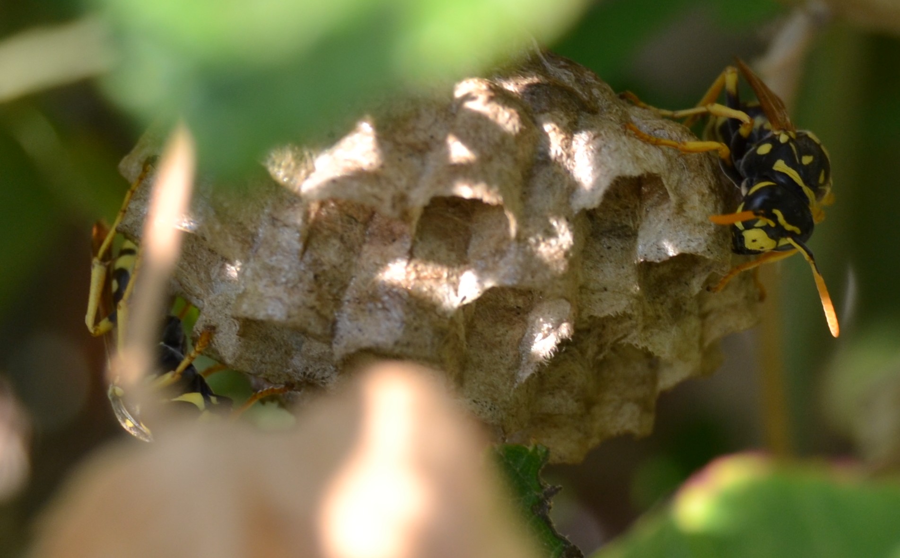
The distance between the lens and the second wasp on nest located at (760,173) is 63 mm.
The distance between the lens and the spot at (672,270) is 60 mm.
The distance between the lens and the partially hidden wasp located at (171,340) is 66 mm.
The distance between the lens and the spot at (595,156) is 56 mm.
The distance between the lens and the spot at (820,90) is 81 mm.
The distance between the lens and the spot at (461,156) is 54 mm.
